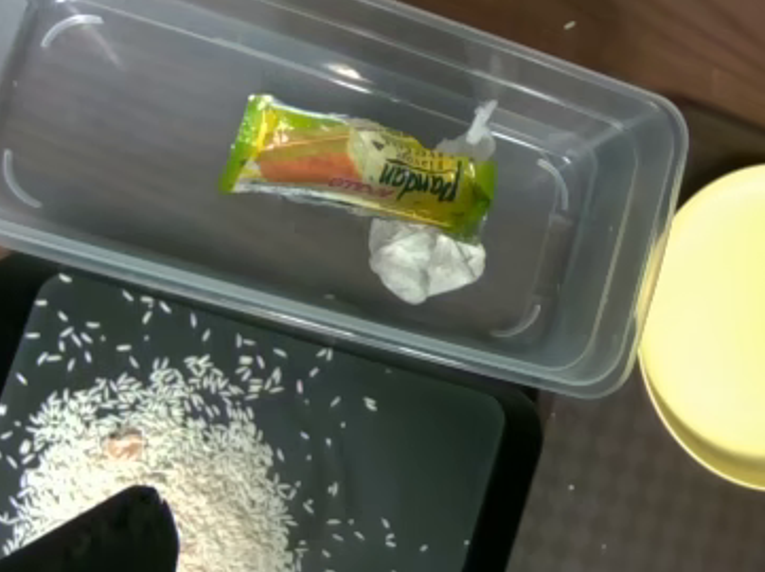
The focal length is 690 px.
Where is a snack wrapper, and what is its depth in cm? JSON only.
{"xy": [316, 157], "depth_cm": 33.8}
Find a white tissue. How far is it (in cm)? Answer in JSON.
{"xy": [424, 265], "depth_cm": 34.4}
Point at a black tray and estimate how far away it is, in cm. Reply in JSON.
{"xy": [429, 462], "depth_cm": 37.3}
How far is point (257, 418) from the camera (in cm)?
35.8
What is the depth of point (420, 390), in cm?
37.4
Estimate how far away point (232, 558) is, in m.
0.352
